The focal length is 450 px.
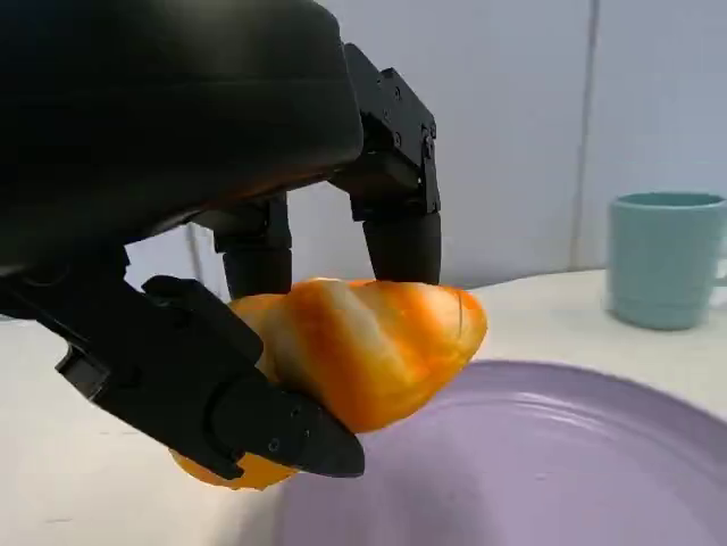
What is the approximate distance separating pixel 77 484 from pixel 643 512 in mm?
267

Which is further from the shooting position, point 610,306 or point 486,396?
point 610,306

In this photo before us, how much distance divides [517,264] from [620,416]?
0.268 metres

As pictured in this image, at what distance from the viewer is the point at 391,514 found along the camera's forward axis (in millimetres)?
189

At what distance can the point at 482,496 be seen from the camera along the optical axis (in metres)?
0.196

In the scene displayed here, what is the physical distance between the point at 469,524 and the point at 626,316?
0.249 meters

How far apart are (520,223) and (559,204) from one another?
0.140 feet

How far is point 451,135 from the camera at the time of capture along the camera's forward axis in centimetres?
42.4

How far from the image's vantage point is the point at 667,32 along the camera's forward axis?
396 mm

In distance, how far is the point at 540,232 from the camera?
18.36 inches

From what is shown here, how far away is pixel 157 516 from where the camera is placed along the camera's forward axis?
0.663 feet

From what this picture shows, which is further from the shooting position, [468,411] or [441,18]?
[441,18]

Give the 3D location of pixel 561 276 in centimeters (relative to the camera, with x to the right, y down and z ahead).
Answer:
(20.3, 0.2, 47.3)

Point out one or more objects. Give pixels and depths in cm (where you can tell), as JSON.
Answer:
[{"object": "plate", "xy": [545, 466], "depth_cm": 20.8}, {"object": "mug", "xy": [665, 259], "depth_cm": 32.2}, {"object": "bread", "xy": [369, 347]}]

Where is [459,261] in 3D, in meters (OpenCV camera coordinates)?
(0.095, -0.015, 0.473)

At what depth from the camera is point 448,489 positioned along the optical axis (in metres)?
0.200

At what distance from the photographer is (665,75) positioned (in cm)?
41.1

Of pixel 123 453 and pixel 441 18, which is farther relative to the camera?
pixel 441 18
